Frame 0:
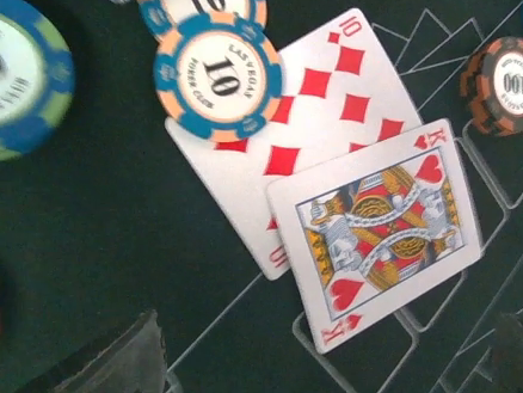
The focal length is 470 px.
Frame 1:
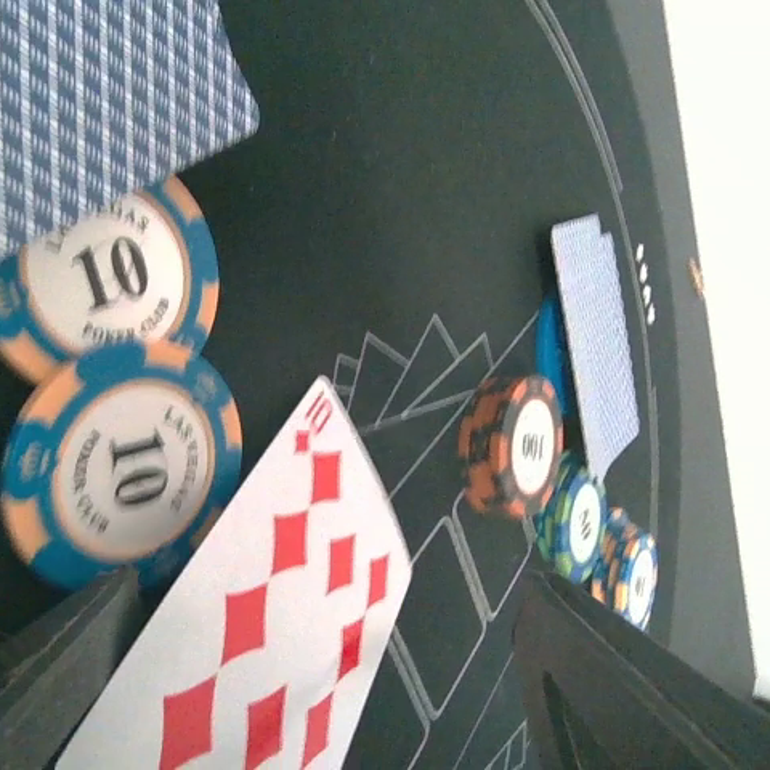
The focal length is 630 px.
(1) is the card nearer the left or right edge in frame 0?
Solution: right
